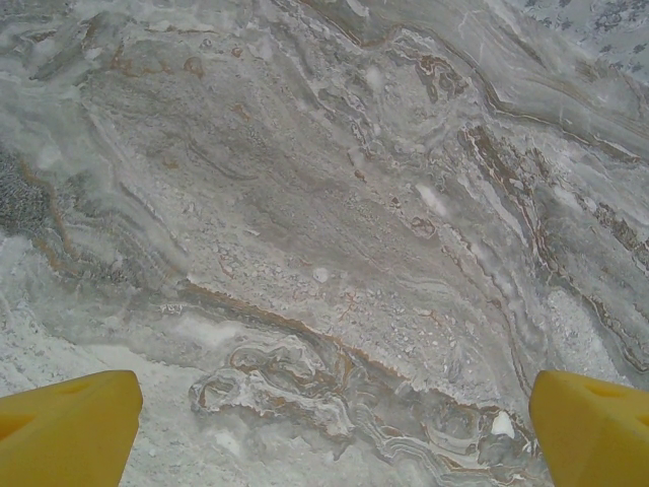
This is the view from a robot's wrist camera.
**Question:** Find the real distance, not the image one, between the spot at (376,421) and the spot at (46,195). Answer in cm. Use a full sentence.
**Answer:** Going straight from the spot at (376,421) to the spot at (46,195) covers 24.4 centimetres.

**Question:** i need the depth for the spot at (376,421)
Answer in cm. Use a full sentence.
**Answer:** In this image, the depth of the spot at (376,421) is roughly 26.3 centimetres.

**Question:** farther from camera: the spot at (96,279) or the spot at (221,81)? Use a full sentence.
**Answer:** Of the spot at (96,279) and the spot at (221,81), the one sitting further away is the spot at (221,81).

